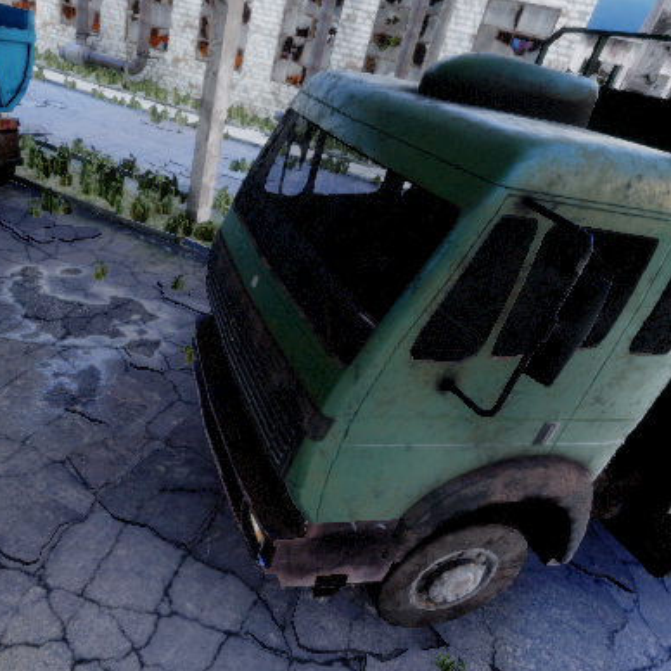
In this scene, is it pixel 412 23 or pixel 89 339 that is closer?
pixel 89 339

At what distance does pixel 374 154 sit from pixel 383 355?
126 centimetres

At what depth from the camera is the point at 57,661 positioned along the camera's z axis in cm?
335

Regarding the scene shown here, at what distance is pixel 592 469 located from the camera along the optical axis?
395cm

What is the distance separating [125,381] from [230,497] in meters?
3.07

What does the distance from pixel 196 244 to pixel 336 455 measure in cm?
854

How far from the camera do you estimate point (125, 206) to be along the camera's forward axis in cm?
1197

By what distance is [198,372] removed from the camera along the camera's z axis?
5.06 meters

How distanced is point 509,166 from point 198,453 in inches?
164

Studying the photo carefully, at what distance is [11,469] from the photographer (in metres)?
4.65

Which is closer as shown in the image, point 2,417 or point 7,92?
point 2,417

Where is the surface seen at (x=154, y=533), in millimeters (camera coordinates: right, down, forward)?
(-1588, 1740, 4532)

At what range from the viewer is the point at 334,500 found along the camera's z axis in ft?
10.5

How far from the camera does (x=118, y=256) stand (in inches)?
374

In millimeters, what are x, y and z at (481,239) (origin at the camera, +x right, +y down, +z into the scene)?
(631, -415, 2660)

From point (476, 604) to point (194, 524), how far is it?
97.1 inches

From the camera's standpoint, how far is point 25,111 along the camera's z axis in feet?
58.3

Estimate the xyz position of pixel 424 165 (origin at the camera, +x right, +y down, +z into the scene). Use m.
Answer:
(0.42, -0.84, 2.97)

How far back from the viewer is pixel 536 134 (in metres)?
2.79

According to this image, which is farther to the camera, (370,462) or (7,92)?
(7,92)

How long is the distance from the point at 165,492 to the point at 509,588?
333 cm

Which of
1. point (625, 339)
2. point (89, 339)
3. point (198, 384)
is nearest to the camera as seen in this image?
point (625, 339)

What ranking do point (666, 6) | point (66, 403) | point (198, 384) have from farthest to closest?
point (666, 6) > point (66, 403) > point (198, 384)
